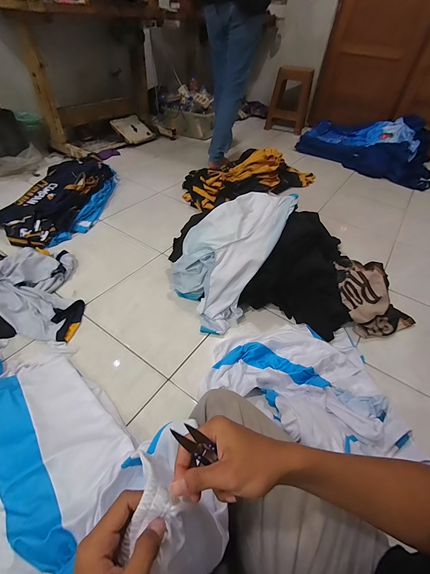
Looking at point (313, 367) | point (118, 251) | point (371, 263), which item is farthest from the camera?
point (118, 251)

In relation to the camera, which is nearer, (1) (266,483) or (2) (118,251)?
(1) (266,483)

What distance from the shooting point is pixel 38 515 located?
45.7 cm

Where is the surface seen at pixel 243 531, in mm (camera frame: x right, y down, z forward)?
(44, 375, 404)

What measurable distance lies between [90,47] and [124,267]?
1.598m

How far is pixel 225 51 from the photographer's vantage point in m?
1.375

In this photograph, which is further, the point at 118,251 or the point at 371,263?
the point at 118,251

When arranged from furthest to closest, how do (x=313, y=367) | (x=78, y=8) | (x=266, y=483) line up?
1. (x=78, y=8)
2. (x=313, y=367)
3. (x=266, y=483)

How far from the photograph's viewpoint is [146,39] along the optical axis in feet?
5.582

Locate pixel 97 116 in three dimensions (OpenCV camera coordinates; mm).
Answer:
(-801, -1161, 1800)

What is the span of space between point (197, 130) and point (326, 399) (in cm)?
214.5

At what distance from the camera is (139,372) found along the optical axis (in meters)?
0.723

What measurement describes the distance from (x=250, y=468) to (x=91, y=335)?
0.666 metres

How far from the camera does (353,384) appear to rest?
0.702m

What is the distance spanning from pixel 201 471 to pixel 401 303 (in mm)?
974

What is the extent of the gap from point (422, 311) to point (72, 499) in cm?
112.3

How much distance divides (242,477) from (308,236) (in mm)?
815

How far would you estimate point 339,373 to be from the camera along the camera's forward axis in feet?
2.386

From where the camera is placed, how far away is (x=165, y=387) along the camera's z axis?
694 millimetres

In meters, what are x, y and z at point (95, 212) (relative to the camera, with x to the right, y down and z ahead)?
(-0.565, -0.353, 1.242)

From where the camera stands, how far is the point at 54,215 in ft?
3.616

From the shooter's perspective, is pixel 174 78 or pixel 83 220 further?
pixel 174 78

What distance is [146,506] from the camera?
26.3 centimetres
